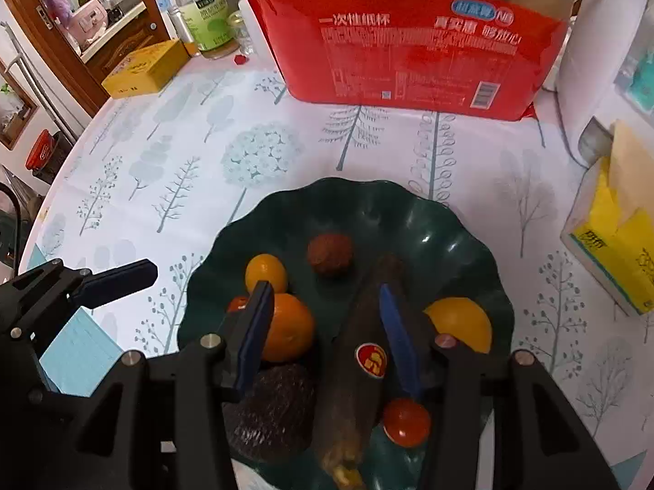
Splitting the image down the middle and listing items per half, on which half's list, right or left, does the yellow fruit located at [460, 322] appear?
A: left
B: right
=> B
Would light from a torch held at the dark textured avocado have to travel left or right across the picture to reach the red tomato located at [406, 421]?
A: left
B: right
=> B
If you spun the picture half a turn, which of the dark textured avocado or the yellow fruit located at [460, 322] would sit higher in the frame?
A: the yellow fruit
B: the dark textured avocado
=> B
Claim one: the red tomato located at [406, 421] sits left of the dark textured avocado. Claim two: the red tomato located at [406, 421] sits right of the dark textured avocado. Which claim is false, the first claim or the second claim?
A: the first claim
B: the second claim
=> A
To keep a tool well away from the brown round fruit located at [329, 255], on which side of the yellow fruit located at [460, 322] should it wait, left or right in the image?
A: left
B: right
=> B
